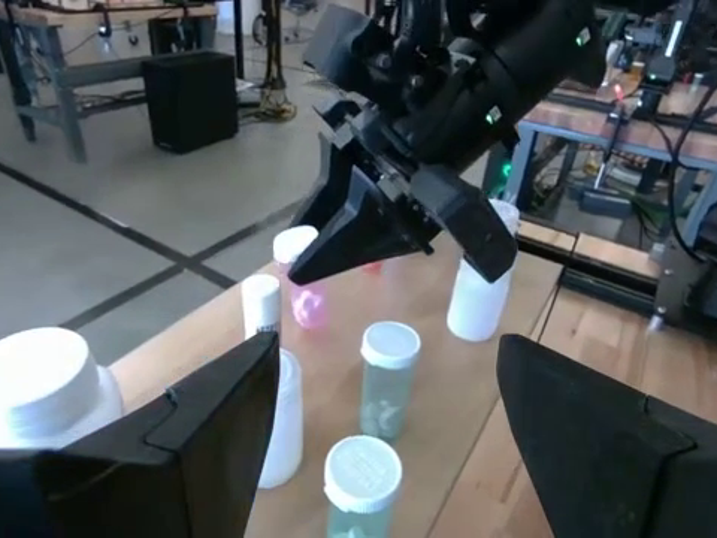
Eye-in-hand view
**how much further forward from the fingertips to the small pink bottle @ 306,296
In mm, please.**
about 205 mm

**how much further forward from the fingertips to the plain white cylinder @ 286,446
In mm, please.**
about 72 mm

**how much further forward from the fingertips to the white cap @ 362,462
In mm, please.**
about 38 mm

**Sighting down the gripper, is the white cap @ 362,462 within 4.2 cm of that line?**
no

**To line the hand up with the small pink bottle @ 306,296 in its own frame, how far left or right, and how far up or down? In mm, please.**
left by 43 mm, then down by 71 mm

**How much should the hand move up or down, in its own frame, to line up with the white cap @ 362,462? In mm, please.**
down by 63 mm

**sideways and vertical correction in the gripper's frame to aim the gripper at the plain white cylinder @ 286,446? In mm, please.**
left by 40 mm, then down by 85 mm

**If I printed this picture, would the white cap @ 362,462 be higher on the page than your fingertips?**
no

